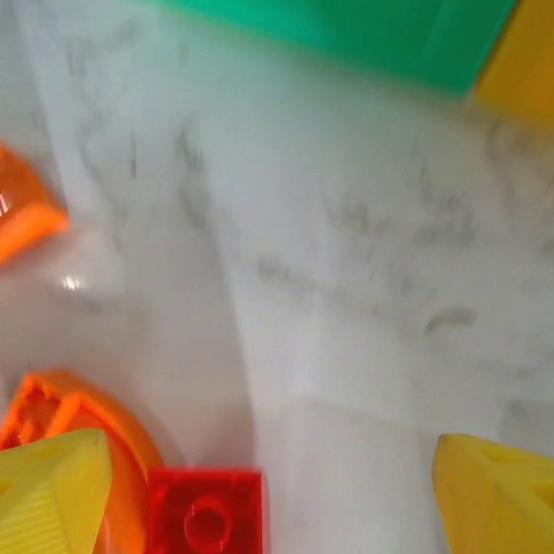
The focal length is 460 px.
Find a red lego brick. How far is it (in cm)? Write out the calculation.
Position in the image: (204, 510)
Edges: (149, 511), (261, 511)
Size in the image = 261 - 149 = 112 px
Actual size ≈ 3.2 cm
Distance from the camera = focal length × actual size / size in the image = 460 × 3.2 / 112 = 13.1 cm
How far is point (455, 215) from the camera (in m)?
0.143
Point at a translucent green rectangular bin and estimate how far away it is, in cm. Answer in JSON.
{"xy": [435, 43], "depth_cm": 11.1}
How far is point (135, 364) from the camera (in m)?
0.151
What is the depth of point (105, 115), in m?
0.159
